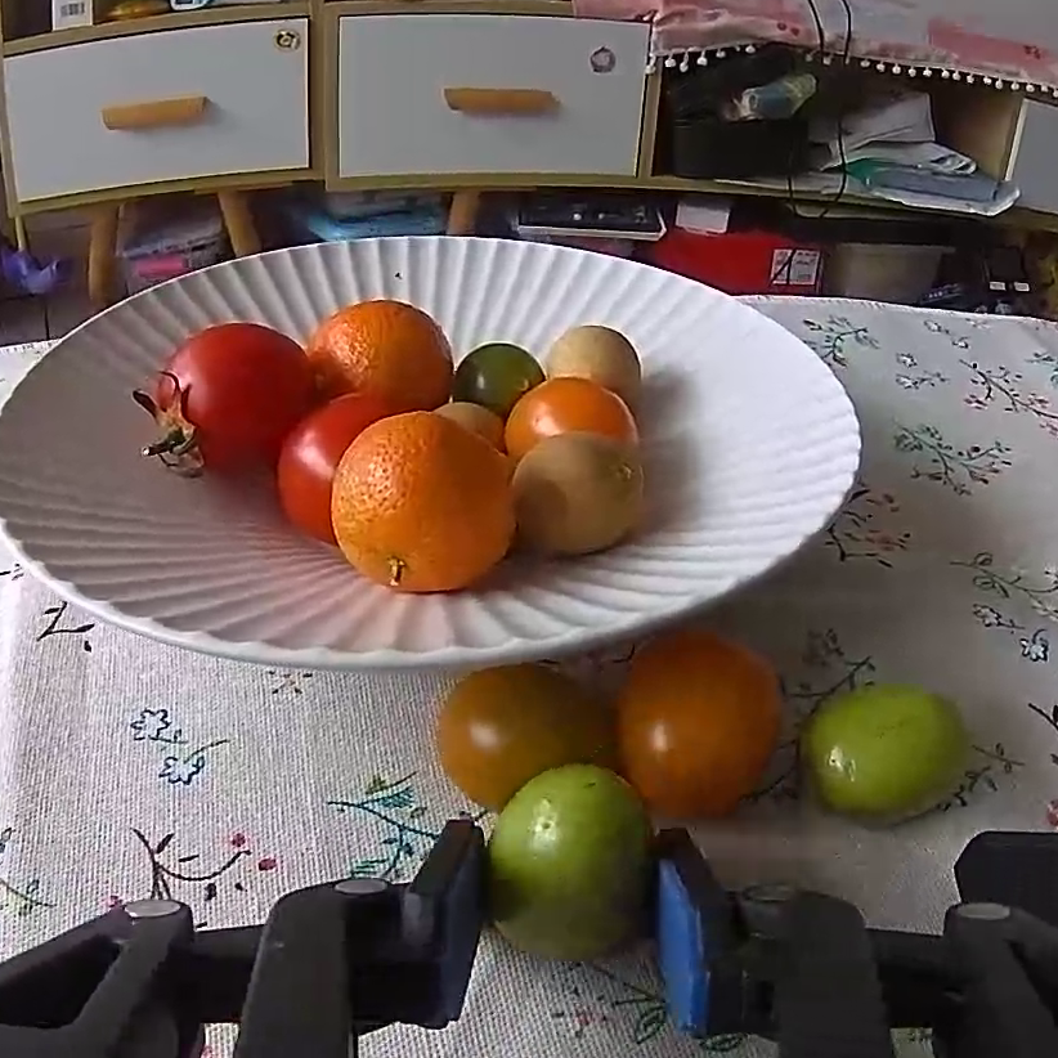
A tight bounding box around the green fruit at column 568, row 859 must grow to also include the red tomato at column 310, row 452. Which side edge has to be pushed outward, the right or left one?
left
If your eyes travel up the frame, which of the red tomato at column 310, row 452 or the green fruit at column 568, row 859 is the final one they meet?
the red tomato
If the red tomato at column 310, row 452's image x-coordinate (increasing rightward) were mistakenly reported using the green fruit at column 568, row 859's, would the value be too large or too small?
too large
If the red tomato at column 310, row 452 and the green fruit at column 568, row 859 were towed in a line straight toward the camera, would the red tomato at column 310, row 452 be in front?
no
